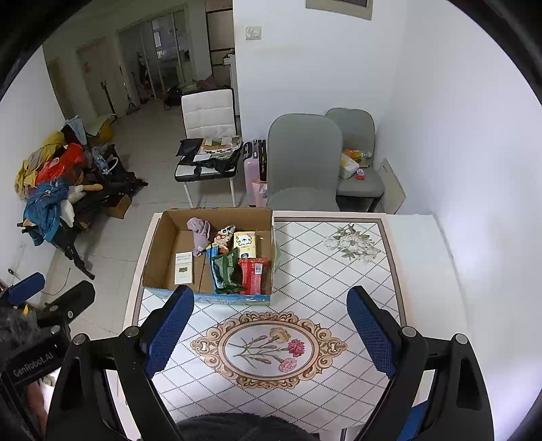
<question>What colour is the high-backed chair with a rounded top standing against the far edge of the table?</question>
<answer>The chair is grey.</answer>
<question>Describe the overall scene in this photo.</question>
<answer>A wrist or gripper camera looks down over a table with a patterned, floral covering and an open box of assorted items on it. Chairs stand beyond the table, and a pile of clothes sits to the left on a tiled floor. Black gripper parts show at the lower edges, and a doorway leads to another area in the background.</answer>
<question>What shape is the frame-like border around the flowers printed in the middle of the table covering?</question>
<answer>The border is roughly oval with a scalloped edge.</answer>
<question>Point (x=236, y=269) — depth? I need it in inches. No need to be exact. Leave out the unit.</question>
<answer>21</answer>
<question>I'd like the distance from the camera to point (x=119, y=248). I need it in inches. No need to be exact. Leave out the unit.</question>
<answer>57</answer>
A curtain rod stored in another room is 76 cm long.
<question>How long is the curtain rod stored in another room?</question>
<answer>The curtain rod is 76 cm long.</answer>
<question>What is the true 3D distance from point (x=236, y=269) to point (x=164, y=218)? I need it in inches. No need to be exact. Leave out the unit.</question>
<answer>11</answer>
